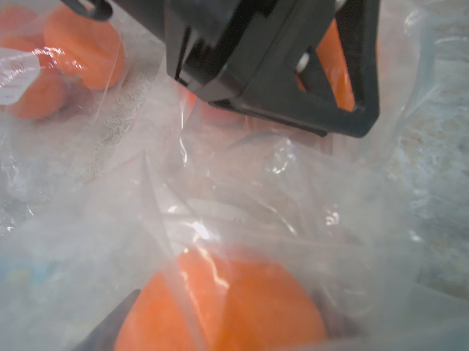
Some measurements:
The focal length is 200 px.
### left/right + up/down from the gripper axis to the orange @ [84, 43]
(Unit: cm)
left 15.1 cm, up 11.7 cm

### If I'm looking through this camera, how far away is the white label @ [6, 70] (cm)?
18.7 cm

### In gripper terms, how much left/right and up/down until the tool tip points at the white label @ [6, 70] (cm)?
left 21.2 cm, up 9.3 cm

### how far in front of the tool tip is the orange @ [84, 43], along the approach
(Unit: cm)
18.0 cm

